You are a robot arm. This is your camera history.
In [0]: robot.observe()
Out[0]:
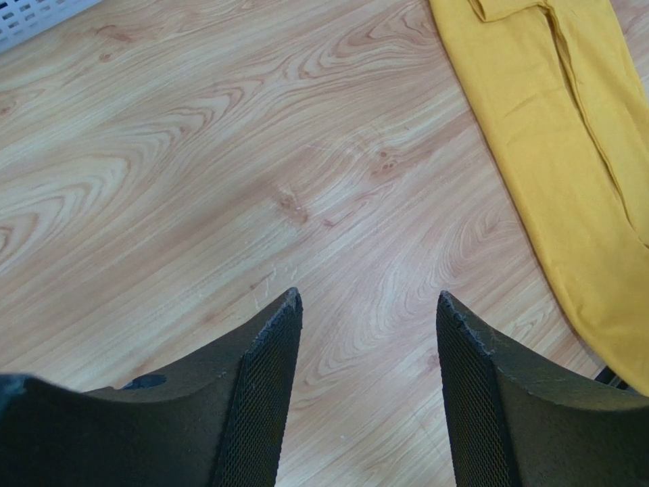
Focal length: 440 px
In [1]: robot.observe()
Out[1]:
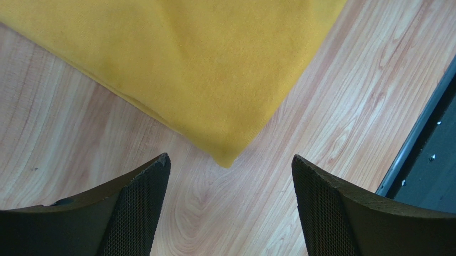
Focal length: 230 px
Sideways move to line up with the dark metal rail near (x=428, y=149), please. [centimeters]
Right 20.9 centimeters.

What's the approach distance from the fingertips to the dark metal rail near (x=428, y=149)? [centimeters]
6.0 centimeters.

